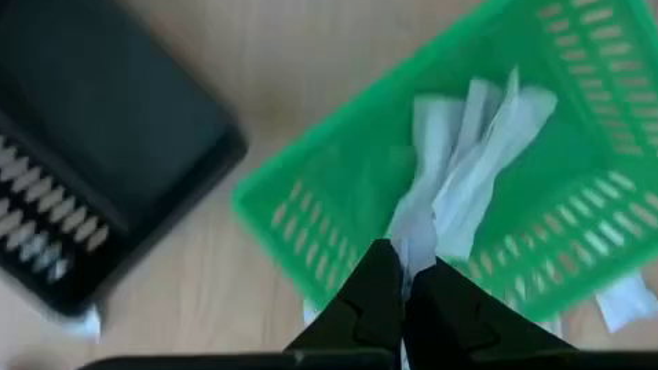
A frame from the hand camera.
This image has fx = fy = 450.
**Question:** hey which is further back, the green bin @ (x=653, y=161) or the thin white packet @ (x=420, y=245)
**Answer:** The green bin.

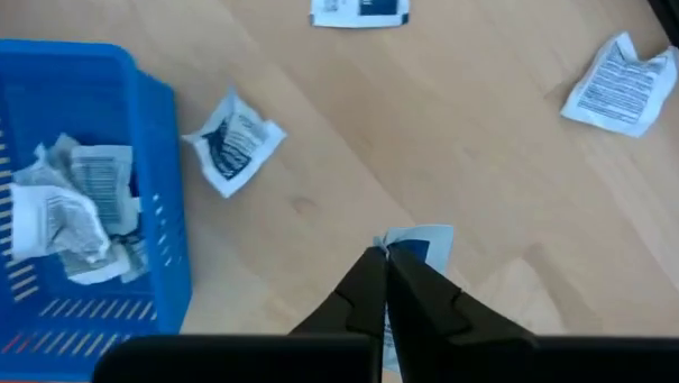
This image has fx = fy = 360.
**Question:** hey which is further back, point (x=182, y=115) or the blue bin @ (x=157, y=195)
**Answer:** Point (x=182, y=115).

